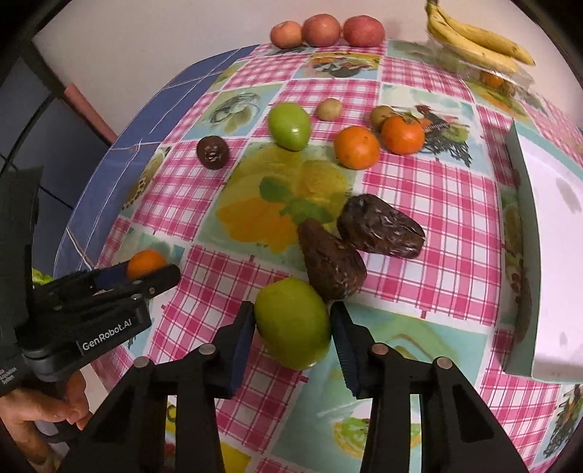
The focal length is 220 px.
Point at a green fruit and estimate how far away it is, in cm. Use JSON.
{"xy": [293, 323], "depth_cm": 10.1}
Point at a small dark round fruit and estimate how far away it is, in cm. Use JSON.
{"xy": [213, 152], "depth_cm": 18.3}
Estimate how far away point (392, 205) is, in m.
0.147
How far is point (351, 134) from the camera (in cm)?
14.4
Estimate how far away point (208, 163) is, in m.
0.190
